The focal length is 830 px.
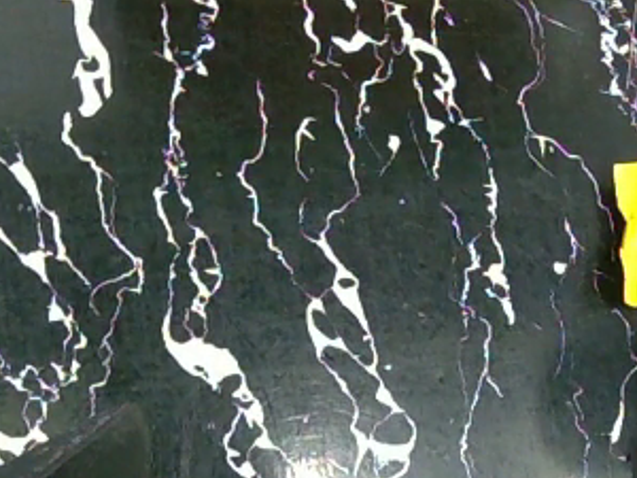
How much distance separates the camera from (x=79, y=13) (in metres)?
0.344

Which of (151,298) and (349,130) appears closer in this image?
(151,298)

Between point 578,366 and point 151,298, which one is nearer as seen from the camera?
point 151,298

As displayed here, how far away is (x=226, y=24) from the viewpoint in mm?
357

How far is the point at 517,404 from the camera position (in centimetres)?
33.5

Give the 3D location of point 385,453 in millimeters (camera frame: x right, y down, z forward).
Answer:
(26, 84, 318)

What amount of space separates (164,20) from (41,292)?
121 mm

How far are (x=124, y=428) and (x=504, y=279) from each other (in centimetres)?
24.4

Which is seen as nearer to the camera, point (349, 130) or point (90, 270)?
point (90, 270)

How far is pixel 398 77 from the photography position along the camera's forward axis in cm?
36.7

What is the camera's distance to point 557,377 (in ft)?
1.124

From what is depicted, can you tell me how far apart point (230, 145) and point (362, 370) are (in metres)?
0.104

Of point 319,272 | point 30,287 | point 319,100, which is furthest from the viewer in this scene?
point 319,100

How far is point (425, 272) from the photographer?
34.3 cm

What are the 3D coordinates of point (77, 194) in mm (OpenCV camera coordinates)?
(-89, -16, 323)

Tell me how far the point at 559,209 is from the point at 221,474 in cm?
18.6

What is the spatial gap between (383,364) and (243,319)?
5.8 centimetres

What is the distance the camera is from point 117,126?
334 mm

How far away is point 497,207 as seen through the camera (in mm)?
360

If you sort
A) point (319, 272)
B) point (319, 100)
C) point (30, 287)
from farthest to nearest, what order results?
point (319, 100) > point (319, 272) > point (30, 287)

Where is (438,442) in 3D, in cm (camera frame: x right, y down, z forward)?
(4.8, 8.2, 32.4)

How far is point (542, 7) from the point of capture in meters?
0.396

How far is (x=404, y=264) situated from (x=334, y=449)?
0.267ft
